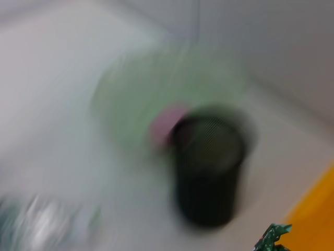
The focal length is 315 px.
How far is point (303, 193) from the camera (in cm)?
37.1
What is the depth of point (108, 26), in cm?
63.4
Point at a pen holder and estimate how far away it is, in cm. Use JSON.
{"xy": [208, 178], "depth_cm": 31.1}
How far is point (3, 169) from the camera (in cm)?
42.1
